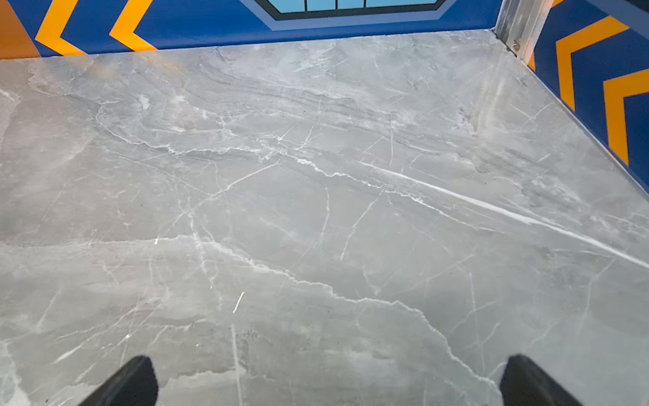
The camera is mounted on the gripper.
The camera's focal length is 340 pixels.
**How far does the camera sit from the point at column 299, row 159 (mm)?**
267 mm.

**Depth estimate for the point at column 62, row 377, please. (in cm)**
17.7 cm.

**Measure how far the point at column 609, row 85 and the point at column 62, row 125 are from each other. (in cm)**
51.0 cm.

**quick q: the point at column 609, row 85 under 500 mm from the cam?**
Yes.

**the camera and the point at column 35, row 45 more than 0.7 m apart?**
No.

